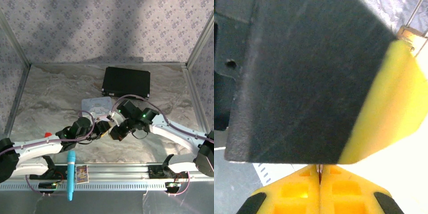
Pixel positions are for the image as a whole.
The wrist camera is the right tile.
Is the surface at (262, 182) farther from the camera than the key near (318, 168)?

yes

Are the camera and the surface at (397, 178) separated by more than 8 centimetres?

yes

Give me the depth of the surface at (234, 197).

36.0 centimetres

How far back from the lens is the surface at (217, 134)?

5.9 centimetres

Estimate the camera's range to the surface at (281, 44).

4.1 centimetres

